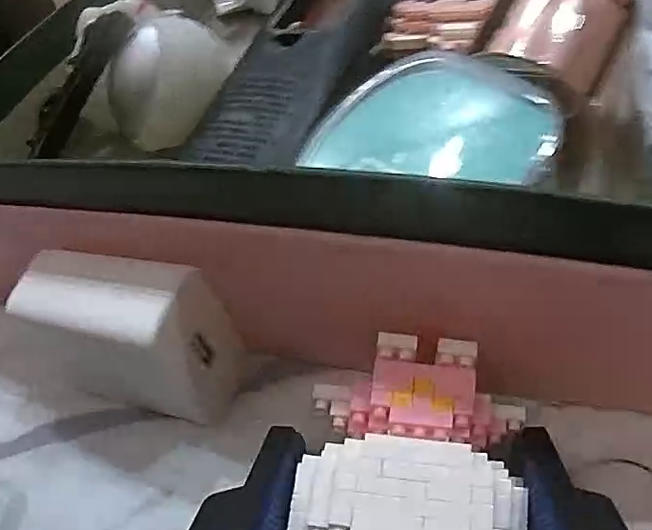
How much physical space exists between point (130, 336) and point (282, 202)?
4.2 centimetres

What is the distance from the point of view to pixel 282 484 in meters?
0.10

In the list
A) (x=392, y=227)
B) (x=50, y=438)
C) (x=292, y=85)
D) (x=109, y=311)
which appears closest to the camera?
(x=392, y=227)

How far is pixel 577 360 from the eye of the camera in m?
0.11

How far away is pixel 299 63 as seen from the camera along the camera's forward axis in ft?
0.60

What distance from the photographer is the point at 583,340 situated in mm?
102

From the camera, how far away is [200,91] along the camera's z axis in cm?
18.9

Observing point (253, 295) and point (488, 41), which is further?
point (488, 41)

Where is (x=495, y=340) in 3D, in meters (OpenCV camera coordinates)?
(0.033, 0.015, 0.111)

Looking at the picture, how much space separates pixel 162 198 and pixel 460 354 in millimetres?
67

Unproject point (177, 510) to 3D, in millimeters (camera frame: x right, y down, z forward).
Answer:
(-35, 55, 122)

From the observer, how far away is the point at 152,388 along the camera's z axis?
13.0cm

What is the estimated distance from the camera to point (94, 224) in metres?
0.13

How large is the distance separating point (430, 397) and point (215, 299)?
5.3 centimetres

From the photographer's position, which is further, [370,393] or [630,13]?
[630,13]

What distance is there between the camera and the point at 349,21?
7.38 inches

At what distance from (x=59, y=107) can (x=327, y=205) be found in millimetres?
133
